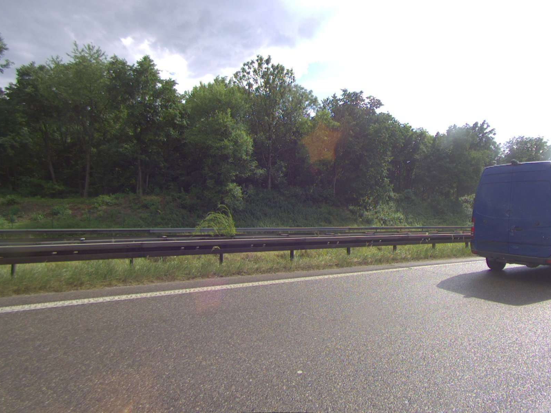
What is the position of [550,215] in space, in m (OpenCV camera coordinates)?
(5.65, 0.18, 6.87)

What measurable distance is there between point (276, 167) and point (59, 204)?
2298 cm

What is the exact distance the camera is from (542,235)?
22.1 ft

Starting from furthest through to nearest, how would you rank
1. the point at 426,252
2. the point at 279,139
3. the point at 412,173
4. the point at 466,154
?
the point at 412,173
the point at 466,154
the point at 279,139
the point at 426,252

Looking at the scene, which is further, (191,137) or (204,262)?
(191,137)

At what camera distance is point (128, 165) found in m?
44.5

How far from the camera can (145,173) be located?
3868 centimetres

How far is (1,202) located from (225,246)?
101 ft

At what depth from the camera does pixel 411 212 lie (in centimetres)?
4874

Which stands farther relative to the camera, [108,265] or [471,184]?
[471,184]

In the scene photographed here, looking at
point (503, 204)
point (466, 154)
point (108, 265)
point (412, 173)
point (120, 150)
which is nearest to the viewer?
point (108, 265)

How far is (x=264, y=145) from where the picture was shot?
4485 centimetres

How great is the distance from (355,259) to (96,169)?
39577 mm

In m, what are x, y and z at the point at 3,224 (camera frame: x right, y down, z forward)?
(-20.31, 1.30, 25.64)

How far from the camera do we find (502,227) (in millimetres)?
7241

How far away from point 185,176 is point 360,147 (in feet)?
82.1

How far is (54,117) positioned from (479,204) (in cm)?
4667

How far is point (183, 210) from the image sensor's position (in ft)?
110

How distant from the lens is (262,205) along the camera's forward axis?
37717 mm

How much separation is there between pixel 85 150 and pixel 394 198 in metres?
41.8

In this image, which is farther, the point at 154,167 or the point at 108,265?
the point at 154,167

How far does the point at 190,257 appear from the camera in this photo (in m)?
9.00

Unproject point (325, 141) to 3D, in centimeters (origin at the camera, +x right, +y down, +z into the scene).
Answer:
(655, -819, 4429)
